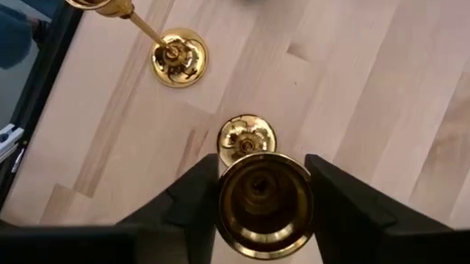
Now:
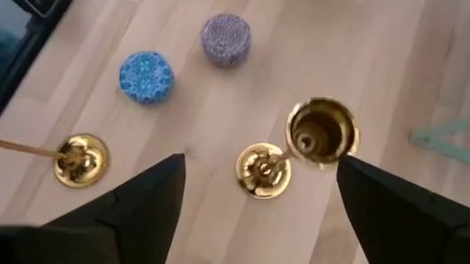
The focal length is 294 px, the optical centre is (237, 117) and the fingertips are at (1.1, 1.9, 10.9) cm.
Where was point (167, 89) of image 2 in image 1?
out of view
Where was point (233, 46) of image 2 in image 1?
out of view
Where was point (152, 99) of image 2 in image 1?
out of view
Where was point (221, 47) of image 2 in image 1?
out of view
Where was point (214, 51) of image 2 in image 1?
out of view
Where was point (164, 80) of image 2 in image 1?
out of view
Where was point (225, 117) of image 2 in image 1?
[335, 12]
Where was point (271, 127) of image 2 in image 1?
[388, 24]
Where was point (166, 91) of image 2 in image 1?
out of view
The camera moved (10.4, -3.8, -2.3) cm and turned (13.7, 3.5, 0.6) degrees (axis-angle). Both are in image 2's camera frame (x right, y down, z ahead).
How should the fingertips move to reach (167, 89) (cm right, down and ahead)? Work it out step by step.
Same point in image 1: out of view, so can't triangulate
Depth by eye ≈ 35.2 cm
Right of the camera = (x - centre x) × depth / focal length = (167 - 237) × 35.2 / 294 = -8.4 cm
Down from the camera = (y - centre y) × depth / focal length = (89 - 117) × 35.2 / 294 = -3.4 cm
From the fingertips = (right, down, depth) - fingertips = (-8.4, -3.4, 35.2) - (1.1, 1.9, 10.9) = (-9.5, -5.3, 24.3) cm
Between the fingers? no
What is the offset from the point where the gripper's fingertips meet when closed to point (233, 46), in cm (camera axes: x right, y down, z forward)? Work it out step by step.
Same point in image 1: out of view, so can't triangulate
Depth by eye ≈ 35.7 cm
Right of the camera = (x - centre x) × depth / focal length = (233 - 237) × 35.7 / 294 = -0.5 cm
Down from the camera = (y - centre y) × depth / focal length = (46 - 117) × 35.7 / 294 = -8.6 cm
From the fingertips = (right, down, depth) - fingertips = (-0.5, -8.6, 35.7) - (1.1, 1.9, 10.9) = (-1.6, -10.5, 24.8) cm
Between the fingers? no
